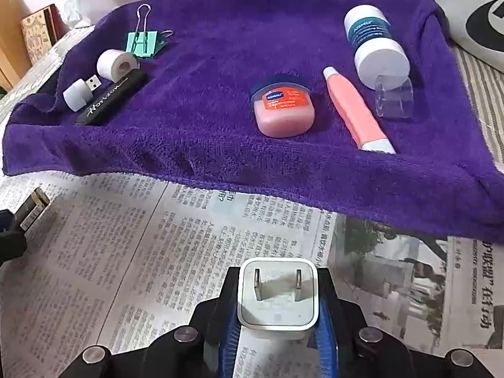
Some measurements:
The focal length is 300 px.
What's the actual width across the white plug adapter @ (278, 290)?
about 1.1 inches

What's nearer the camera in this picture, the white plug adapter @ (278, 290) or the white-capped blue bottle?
the white plug adapter

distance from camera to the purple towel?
about 4.9 inches

